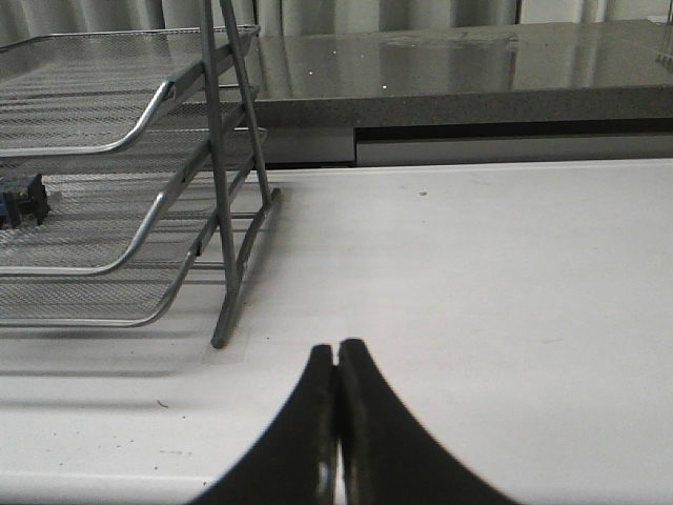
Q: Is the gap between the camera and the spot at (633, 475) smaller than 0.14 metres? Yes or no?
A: No
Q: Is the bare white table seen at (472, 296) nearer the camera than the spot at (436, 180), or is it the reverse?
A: The bare white table seen at (472, 296)
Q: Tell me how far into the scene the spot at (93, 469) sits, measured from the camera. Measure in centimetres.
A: About 30.4 centimetres
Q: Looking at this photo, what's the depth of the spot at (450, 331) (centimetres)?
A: About 39.3 centimetres
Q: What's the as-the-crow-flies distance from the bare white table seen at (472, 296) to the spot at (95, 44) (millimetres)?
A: About 512 millimetres
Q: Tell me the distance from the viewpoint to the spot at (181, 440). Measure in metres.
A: About 0.319 metres
